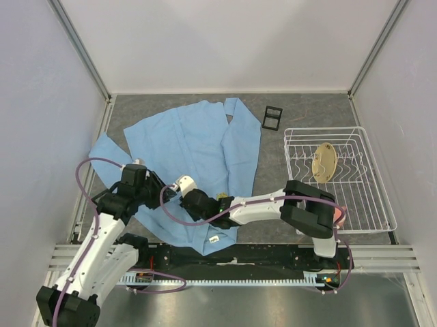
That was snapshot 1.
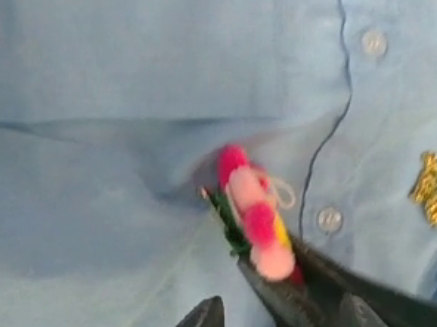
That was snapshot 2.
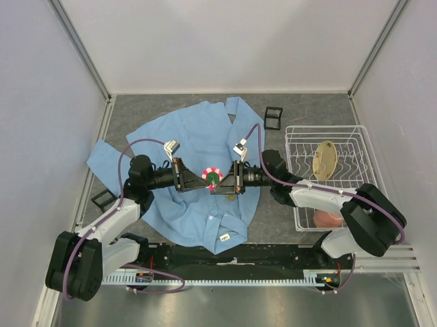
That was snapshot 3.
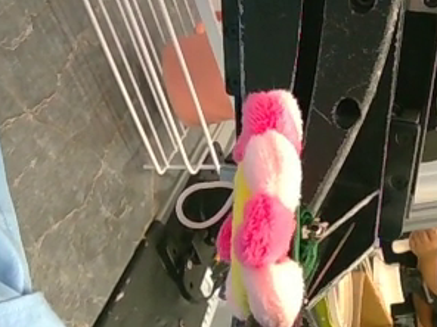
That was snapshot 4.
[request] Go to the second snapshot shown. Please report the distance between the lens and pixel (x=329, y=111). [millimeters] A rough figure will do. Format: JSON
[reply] {"estimate_mm": 253}
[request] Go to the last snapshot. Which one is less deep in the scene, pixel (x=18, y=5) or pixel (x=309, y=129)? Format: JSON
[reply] {"estimate": "pixel (x=309, y=129)"}
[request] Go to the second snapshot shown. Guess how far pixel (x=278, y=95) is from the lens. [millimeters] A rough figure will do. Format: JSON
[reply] {"estimate_mm": 240}
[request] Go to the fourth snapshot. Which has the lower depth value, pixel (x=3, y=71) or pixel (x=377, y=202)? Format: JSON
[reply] {"estimate": "pixel (x=377, y=202)"}
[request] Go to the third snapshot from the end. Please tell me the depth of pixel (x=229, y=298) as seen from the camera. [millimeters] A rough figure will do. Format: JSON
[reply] {"estimate_mm": 252}
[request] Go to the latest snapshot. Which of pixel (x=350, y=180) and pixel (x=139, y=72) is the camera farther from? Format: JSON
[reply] {"estimate": "pixel (x=139, y=72)"}
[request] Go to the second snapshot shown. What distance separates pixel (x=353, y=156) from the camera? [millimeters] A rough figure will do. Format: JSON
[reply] {"estimate_mm": 266}
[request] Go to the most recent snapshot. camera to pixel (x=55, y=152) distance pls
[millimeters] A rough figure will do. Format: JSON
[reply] {"estimate_mm": 408}
